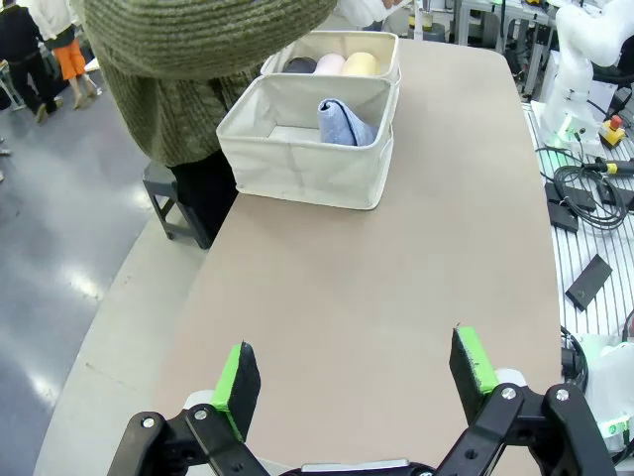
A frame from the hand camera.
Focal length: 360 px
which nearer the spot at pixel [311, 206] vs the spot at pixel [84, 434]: The spot at pixel [311, 206].
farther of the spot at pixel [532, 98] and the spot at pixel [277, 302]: The spot at pixel [532, 98].
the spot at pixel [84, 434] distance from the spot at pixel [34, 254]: 135.1 cm.
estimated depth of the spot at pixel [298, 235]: 60.7 cm.
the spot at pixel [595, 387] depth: 46.0 cm.
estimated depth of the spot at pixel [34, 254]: 188.8 cm.
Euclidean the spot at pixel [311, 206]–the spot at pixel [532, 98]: 263.2 cm.
